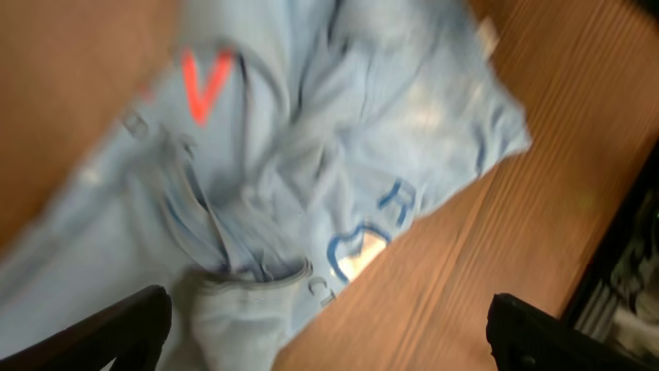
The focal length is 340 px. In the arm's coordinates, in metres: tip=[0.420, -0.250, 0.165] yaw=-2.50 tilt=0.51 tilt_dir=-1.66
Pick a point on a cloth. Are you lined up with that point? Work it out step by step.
Cloth: at (237, 201)
Going straight down, the gripper lands at: (254, 218)
Gap right in the picture ≈ -0.011 m
Gap up in the picture ≈ 0.012 m
Picture right, in the arm's axes = (cos(yaw), sin(yaw)) = (cos(-2.50), sin(-2.50)) = (-0.801, -0.598)
Picture up, in the arm's axes = (-sin(yaw), cos(yaw)) = (0.598, -0.801)
Move = gap right × picture right + gap up × picture up = -0.011 × (-0.801, -0.598) + 0.012 × (0.598, -0.801) = (0.016, -0.003) m
Target = tip + move = (0.420, -0.250) + (0.016, -0.003) = (0.436, -0.253) m
Length of the move = √(0.016² + (-0.003)²) = 0.016 m
Lined up (within 0.02 m)? 0.016 < 0.02, so yes
